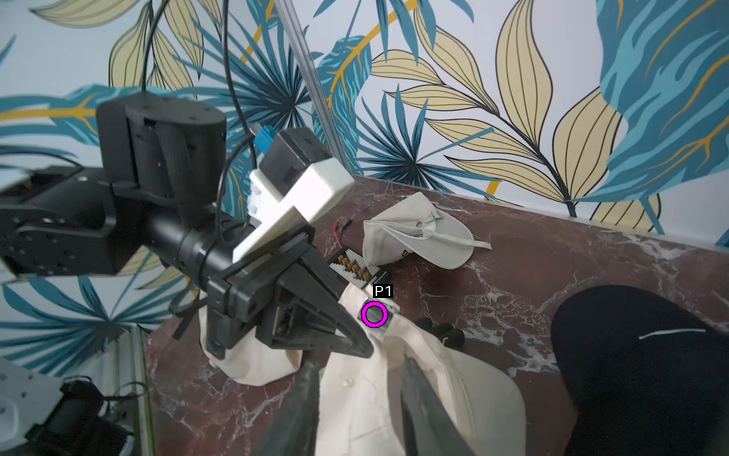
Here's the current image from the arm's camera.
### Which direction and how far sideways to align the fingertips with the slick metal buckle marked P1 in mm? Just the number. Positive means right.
10

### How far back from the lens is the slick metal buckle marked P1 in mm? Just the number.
174

